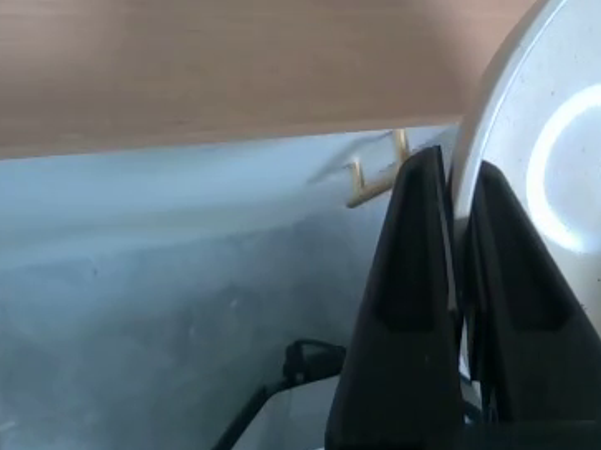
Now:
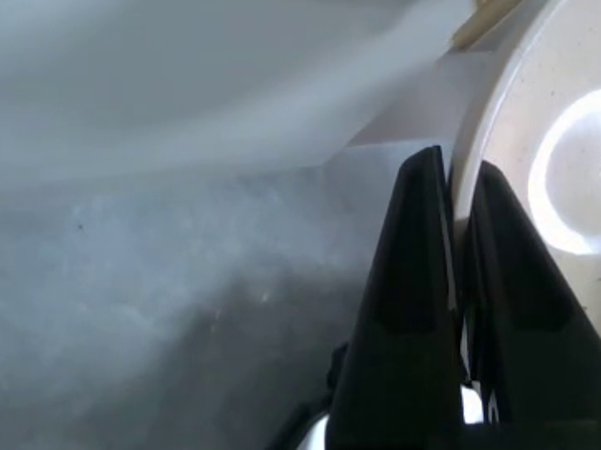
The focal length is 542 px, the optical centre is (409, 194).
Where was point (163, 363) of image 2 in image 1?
[158, 380]
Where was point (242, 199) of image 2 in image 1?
[225, 247]
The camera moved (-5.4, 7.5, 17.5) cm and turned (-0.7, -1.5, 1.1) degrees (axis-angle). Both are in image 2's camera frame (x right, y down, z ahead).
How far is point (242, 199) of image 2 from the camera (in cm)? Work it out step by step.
Same point in image 1: (225, 247)
Lens distortion: small
Without the rotation = (225, 247) rotated by (0.7, 1.5, -1.1) degrees = (242, 243)
Disparity in y = 243 - 199 = 44 px
Pixels from centre = 243 - 194 = 49 px
Depth = (focal length · move down - pixels from centre · move ahead) / disparity = (542 · 7.5 - 49 · 17.5) / 44 = (4065 - 857.5) / 44 = 3207.5 / 44 = 72.9 cm
